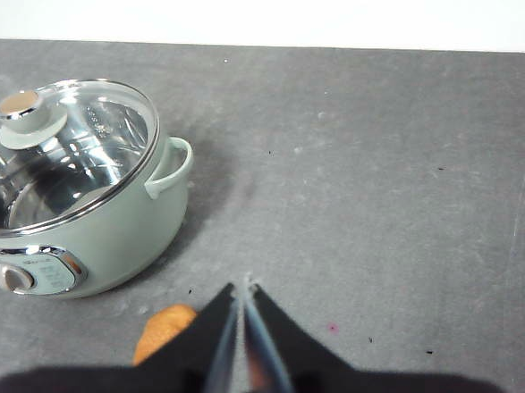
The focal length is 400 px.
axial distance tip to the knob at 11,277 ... 22.2 centimetres
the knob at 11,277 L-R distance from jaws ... left 22.2 centimetres
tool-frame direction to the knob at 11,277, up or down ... down
